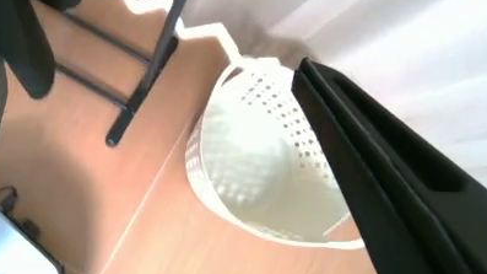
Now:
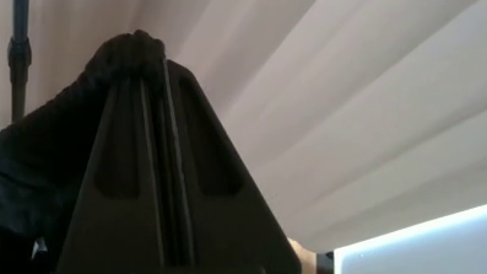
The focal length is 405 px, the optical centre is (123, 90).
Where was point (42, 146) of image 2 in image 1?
moved
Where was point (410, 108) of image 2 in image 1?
out of view
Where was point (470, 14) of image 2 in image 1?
out of view
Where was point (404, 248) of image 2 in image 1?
out of view
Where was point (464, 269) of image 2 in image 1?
out of view
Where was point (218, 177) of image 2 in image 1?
on the gripper
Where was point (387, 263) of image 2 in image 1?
out of view
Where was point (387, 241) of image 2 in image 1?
out of view
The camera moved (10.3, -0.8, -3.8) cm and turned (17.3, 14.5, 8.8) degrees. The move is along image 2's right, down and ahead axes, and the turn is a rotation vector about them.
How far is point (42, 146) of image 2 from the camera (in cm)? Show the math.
In image 1: it moved, so can't triangulate
Depth: about 14.8 cm
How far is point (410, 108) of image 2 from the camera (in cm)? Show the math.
In image 1: out of view, so can't triangulate
Depth: about 78.7 cm
